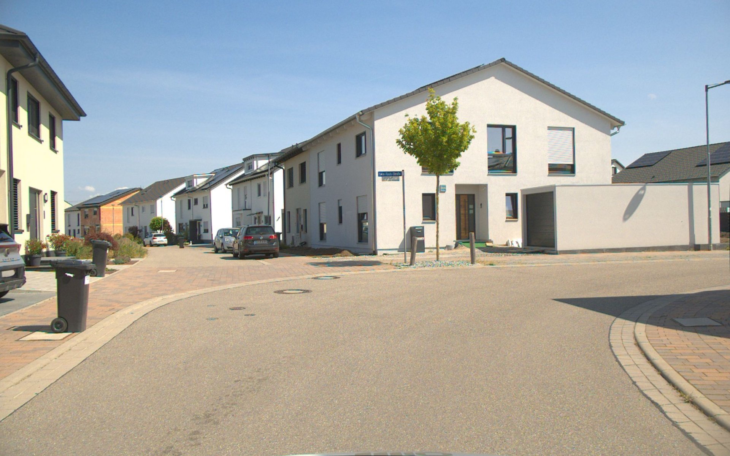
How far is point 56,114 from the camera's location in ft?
79.5

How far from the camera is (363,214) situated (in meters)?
29.6

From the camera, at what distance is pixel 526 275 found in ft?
53.5

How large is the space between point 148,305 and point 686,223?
22118mm

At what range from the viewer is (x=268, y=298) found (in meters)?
12.3

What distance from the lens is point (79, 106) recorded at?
80.9 feet

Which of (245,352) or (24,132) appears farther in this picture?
(24,132)

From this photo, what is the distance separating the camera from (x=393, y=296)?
41.0 feet

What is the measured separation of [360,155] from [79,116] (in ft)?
40.6

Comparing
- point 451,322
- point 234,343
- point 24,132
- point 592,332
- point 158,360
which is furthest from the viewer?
point 24,132

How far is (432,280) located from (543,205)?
11559mm

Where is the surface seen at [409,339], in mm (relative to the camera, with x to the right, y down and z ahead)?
(506, 1447, 8085)

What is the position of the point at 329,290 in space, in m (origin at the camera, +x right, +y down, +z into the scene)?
(-0.92, 1.40, 13.57)

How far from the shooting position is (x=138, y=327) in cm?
904

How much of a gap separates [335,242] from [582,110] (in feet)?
46.4

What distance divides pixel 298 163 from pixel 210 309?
30.4 metres

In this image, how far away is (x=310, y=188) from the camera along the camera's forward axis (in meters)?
37.8

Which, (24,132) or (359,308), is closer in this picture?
(359,308)

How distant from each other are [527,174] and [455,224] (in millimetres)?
4539

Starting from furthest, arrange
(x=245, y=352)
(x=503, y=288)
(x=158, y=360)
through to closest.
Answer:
(x=503, y=288), (x=245, y=352), (x=158, y=360)

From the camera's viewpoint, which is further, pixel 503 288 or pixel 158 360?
pixel 503 288

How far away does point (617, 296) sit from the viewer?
1237 cm

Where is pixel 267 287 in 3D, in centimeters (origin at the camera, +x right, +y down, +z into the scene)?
(-242, 140, 1439)
